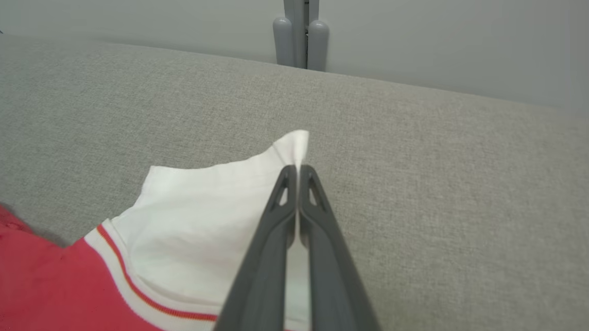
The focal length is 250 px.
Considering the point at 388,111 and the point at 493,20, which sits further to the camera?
the point at 493,20

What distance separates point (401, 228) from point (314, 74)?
0.160m

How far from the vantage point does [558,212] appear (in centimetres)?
16.4

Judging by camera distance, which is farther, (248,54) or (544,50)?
(248,54)

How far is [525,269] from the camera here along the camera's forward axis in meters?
0.147

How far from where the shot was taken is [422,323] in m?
0.136

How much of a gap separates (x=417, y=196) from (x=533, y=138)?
12.4cm

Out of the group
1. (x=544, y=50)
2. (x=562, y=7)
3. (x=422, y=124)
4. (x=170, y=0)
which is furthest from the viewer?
(x=170, y=0)

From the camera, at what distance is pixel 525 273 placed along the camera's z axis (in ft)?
0.480

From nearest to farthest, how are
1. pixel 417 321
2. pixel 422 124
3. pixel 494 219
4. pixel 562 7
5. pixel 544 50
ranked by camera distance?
1. pixel 417 321
2. pixel 494 219
3. pixel 422 124
4. pixel 562 7
5. pixel 544 50

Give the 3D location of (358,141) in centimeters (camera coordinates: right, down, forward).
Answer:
(5.0, -1.9, 19.6)

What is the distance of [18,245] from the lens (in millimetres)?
155

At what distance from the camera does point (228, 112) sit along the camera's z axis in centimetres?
21.4

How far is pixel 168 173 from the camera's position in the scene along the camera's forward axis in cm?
17.6

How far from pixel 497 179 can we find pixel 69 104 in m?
0.359

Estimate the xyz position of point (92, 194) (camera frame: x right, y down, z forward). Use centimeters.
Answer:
(-14.1, 2.0, 17.6)

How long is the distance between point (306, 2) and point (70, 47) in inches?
14.17

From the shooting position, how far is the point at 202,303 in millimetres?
139

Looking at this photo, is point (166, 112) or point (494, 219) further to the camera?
point (166, 112)

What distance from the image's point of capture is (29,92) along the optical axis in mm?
235

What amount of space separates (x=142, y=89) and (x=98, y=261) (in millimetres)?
154

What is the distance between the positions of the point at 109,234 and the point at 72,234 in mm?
30

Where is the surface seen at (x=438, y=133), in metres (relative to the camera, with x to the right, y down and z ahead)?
(0.117, -0.026, 0.201)
